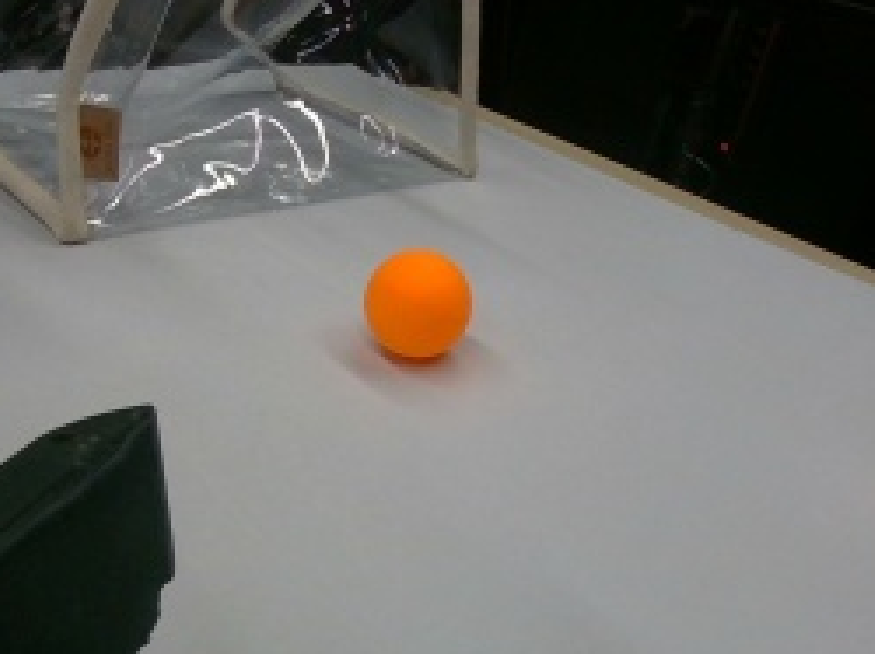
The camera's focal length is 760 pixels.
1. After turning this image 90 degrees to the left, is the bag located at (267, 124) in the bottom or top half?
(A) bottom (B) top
A
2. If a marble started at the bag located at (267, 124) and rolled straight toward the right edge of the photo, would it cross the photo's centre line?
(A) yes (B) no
A
